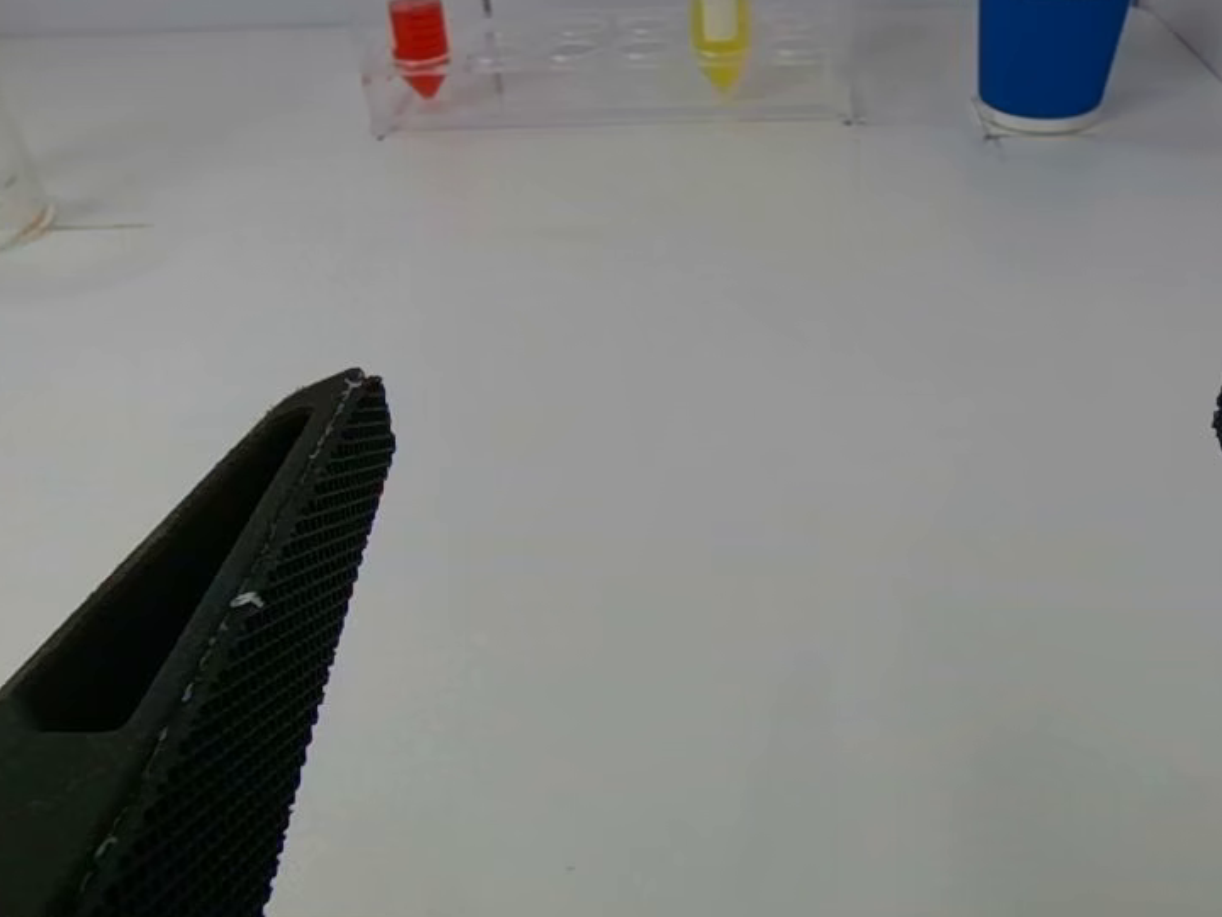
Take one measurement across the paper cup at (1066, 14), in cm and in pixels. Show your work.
Actual span ≈ 6.3 cm
Edge pixels: (980, 14), (1126, 14)
Span in pixels = 1126 - 980 = 146 px
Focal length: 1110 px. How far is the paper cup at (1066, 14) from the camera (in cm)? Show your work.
Depth = focal length · actual span / span in pixels = 1110 · 6.3 / 146 = 47.9 cm
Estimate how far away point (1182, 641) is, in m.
0.281
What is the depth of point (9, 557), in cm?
31.7
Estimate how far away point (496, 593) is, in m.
0.301
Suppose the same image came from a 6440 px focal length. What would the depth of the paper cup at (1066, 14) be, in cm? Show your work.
Depth = focal length · actual span / span in pixels = 6440 · 6.3 / 146 = 277.9 cm
